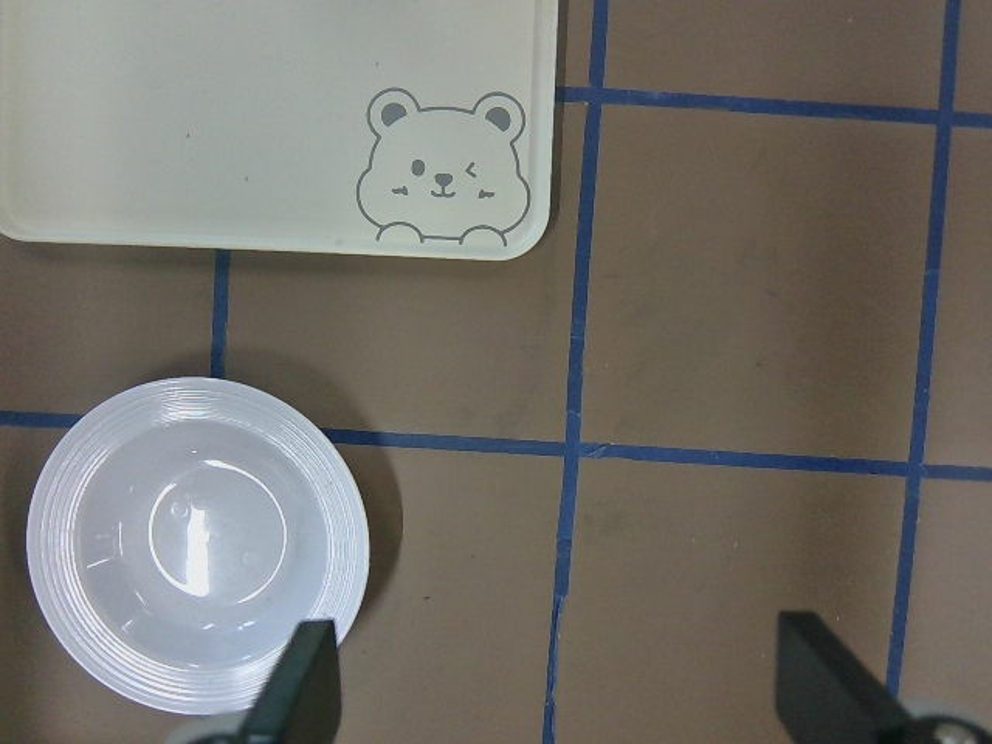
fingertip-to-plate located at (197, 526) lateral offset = Left by 0.221 m.
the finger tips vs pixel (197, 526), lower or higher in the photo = Lower.
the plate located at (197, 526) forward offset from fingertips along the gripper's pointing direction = 0.328 m.
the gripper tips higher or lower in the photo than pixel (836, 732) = Higher.
